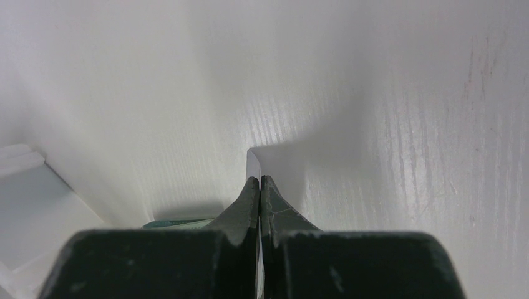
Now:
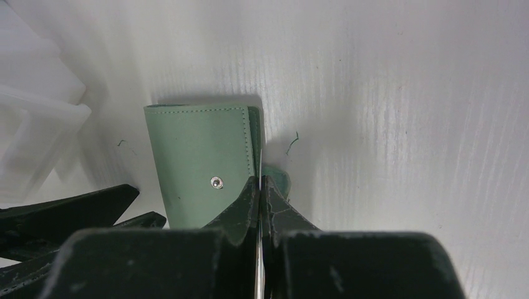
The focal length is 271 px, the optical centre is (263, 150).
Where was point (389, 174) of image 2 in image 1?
out of view
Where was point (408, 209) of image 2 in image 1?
out of view
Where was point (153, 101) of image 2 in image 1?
hidden
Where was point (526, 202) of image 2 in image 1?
out of view
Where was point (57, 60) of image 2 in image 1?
hidden
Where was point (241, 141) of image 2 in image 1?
out of view
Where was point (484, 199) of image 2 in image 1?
out of view
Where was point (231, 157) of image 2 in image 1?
out of view
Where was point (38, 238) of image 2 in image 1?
out of view
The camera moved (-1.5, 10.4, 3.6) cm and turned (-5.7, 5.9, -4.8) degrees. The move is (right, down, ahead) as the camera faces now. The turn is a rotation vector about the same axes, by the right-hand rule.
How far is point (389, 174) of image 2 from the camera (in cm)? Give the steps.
Match in image 1: out of view, so can't triangulate
Depth by eye ~ 16.4 cm
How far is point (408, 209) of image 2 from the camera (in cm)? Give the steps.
Match in image 1: out of view, so can't triangulate
Depth by eye ~ 16.9 cm
